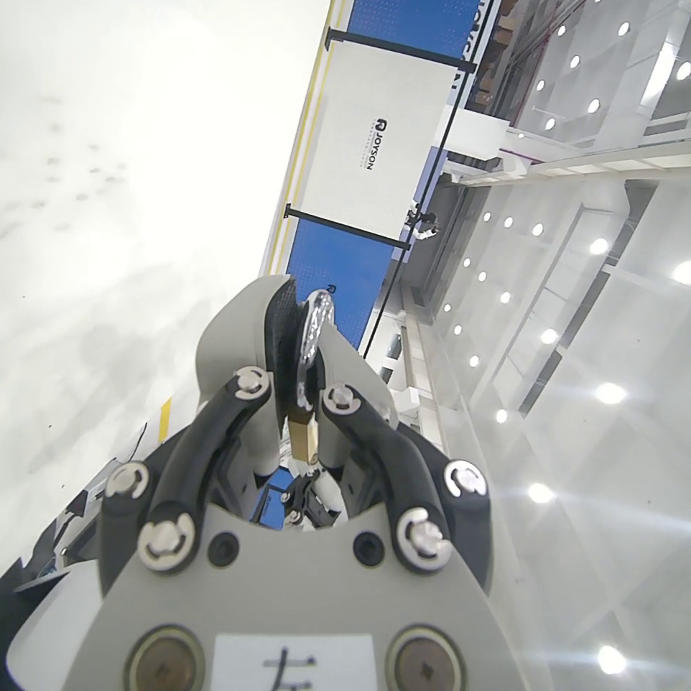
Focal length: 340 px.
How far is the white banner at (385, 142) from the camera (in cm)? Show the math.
Actual size ≈ 101.5 cm
Edges: (319, 125), (427, 154)
Apparent size = √((427 − 319)² + (154 − 125)²) = 112 px
Distance from the camera = focal length × actual size ÷ apparent size = 340 × 101.5 ÷ 112 = 308.1 cm
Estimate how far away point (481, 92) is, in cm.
530.3
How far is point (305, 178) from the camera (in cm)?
330.5
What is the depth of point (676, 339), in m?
2.921
